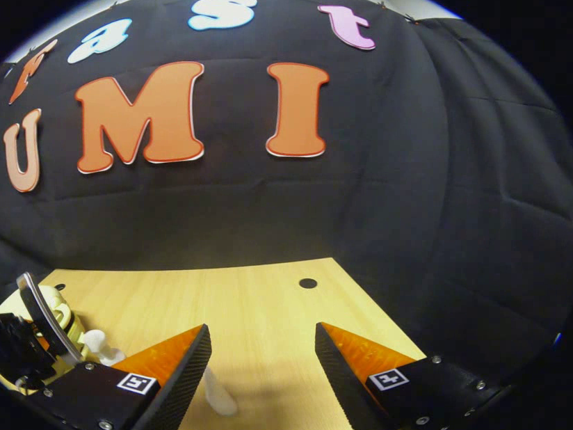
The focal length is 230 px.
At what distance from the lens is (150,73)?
14.00 inches

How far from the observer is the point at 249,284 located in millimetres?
591

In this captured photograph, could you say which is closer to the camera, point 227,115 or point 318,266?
point 227,115

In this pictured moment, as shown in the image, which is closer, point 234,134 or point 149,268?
point 234,134

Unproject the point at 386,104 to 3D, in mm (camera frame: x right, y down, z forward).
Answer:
(328, -397, 576)

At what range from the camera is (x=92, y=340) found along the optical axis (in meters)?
0.15

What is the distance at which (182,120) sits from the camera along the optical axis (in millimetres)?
438

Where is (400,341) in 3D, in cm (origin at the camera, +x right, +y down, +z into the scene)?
(25.8, 29.5, 36.1)

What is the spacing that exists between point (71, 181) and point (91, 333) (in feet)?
1.68

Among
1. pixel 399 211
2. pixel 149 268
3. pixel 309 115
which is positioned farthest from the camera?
pixel 399 211

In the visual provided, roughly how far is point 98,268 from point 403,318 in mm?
1116

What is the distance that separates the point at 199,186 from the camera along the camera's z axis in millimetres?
529

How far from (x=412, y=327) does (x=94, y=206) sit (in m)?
1.14

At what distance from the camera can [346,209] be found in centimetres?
69.2

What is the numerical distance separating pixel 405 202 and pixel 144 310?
0.83 metres

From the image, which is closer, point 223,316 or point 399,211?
point 223,316

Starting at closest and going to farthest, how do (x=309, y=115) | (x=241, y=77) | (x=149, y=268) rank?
(x=241, y=77), (x=309, y=115), (x=149, y=268)

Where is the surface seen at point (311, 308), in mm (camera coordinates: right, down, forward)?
(67, 251, 490)

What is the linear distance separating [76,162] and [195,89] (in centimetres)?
38.9

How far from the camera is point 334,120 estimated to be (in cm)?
55.5

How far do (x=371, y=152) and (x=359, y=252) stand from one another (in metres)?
0.40

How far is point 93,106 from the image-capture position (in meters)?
0.33

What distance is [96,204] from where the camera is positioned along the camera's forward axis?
0.45 m
